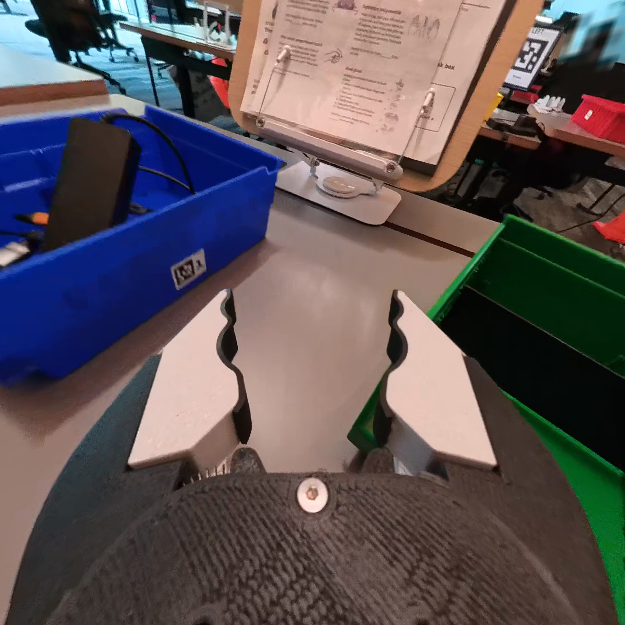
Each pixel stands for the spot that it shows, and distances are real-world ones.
* **Euclidean point x=20, y=331–point x=303, y=111:** 37.5 cm
* **range to point x=303, y=111:** 34.9 cm
* **point x=507, y=372 depth estimate:** 23.9 cm
* **point x=193, y=306 depth value:** 26.9 cm
* **closest to lens, point x=20, y=331 or point x=414, y=111:** point x=20, y=331
* **point x=135, y=43 distance from viewpoint:** 426.6 cm
* **depth to point x=94, y=268:** 17.4 cm
